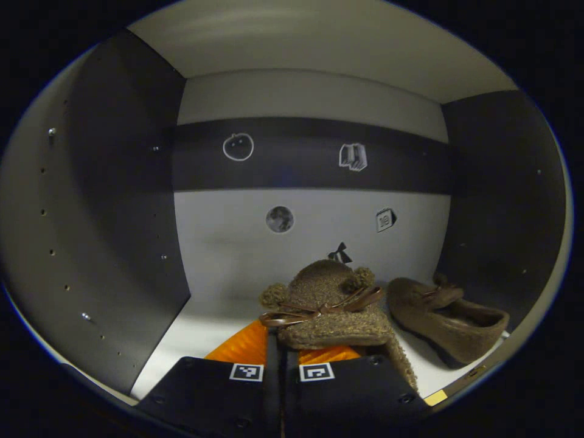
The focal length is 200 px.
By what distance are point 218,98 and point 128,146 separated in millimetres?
173

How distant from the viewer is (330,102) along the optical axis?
25.3cm

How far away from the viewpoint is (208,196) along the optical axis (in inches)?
10.38

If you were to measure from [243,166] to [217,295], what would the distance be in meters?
0.243

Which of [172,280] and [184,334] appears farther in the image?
[172,280]

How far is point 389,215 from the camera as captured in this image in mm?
290

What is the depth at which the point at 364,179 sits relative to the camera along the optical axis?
276mm

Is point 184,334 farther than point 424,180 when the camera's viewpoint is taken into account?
No

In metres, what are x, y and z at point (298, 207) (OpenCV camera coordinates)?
(0.009, -0.018, 0.277)

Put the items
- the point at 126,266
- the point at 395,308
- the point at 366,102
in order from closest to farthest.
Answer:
the point at 126,266
the point at 395,308
the point at 366,102

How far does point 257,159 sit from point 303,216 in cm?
11.3

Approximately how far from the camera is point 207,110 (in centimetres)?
24.0

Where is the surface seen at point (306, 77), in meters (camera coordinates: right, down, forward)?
(0.029, -0.267, 0.242)

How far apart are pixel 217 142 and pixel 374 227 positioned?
0.282 m

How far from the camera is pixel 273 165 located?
0.865ft

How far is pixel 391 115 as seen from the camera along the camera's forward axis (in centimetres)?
26.1

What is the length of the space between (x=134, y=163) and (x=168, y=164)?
0.084 m

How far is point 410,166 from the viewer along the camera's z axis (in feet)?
0.911

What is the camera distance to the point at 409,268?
31.3 cm

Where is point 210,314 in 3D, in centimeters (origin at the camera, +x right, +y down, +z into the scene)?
(-12.6, 17.0, 25.0)

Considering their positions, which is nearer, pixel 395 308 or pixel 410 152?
pixel 395 308

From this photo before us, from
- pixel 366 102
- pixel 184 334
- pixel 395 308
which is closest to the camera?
pixel 184 334

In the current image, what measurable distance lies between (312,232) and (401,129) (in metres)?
0.256
